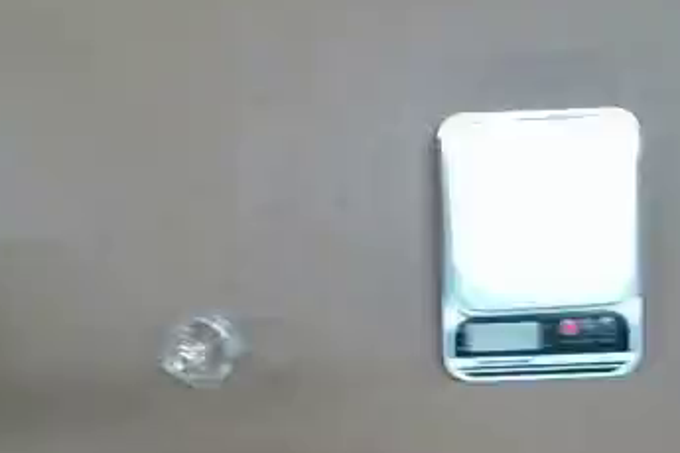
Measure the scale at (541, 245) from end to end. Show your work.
True size ≈ 20.3 cm
Edges: (538, 111), (543, 379)
Size in pixels = √((543 − 538)² + (379 − 111)²) = 268 px
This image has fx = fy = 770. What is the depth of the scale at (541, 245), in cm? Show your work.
Distance from the camera = focal length × true size / size in pixels = 770 × 20.3 / 268 = 58.3 cm
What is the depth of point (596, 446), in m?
0.616
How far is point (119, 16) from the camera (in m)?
0.585
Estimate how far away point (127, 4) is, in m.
0.584
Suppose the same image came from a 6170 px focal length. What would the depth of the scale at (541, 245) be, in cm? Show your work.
Distance from the camera = focal length × true size / size in pixels = 6170 × 20.3 / 268 = 467.4 cm
